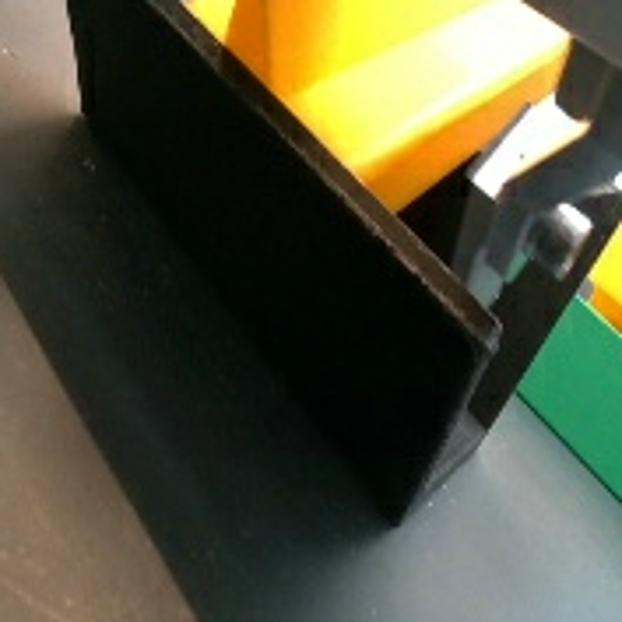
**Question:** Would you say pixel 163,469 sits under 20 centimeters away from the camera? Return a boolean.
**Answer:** True

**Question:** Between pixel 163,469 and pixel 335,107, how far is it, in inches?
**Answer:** 2.7 inches.

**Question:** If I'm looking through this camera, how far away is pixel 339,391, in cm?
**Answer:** 10.4 centimeters.

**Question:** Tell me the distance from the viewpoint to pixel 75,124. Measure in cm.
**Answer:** 14.5 centimeters.

